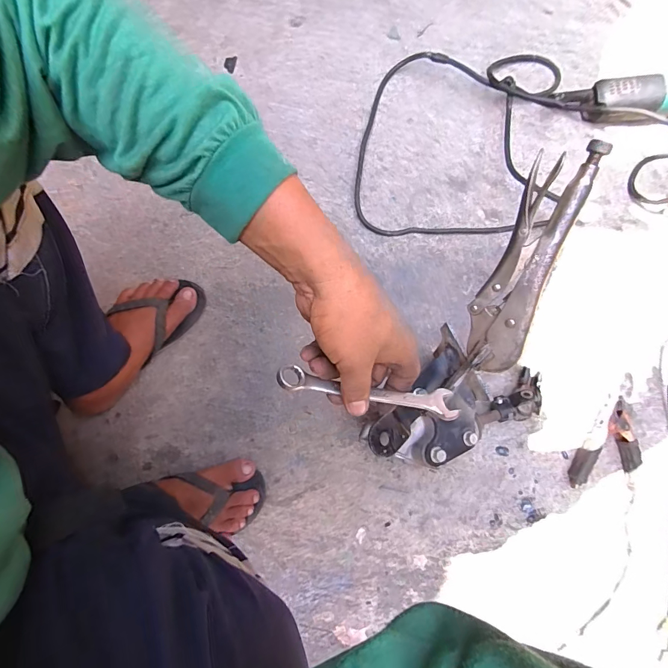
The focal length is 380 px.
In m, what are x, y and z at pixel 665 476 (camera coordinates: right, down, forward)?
(0.515, 0.222, 0.589)

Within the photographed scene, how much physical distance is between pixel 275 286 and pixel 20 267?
342mm

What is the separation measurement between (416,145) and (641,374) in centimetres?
52.1

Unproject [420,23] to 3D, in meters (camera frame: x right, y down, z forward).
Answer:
(0.163, -0.581, 0.710)

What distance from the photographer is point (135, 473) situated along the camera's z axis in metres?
0.569

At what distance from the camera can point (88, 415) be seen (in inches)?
22.56

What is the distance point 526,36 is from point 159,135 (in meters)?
0.817

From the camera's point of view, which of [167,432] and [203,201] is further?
[167,432]

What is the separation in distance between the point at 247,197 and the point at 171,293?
403 millimetres

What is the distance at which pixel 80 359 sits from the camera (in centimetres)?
45.5

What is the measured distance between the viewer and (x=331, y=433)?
22.24 inches

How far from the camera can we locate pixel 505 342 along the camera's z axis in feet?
1.234

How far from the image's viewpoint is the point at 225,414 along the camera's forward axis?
22.83 inches

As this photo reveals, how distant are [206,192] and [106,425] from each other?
49.6 centimetres

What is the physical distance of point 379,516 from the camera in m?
0.559

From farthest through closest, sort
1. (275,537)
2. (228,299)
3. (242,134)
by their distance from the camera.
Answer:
1. (228,299)
2. (275,537)
3. (242,134)

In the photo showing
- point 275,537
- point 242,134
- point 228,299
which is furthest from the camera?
point 228,299

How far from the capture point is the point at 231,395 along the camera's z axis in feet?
1.915

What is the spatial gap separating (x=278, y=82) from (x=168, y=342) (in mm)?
508

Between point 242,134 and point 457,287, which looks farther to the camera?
point 457,287

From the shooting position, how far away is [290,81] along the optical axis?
2.265 ft

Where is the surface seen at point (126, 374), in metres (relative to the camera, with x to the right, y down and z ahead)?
(-0.290, 0.056, 0.529)

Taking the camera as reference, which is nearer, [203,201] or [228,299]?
[203,201]
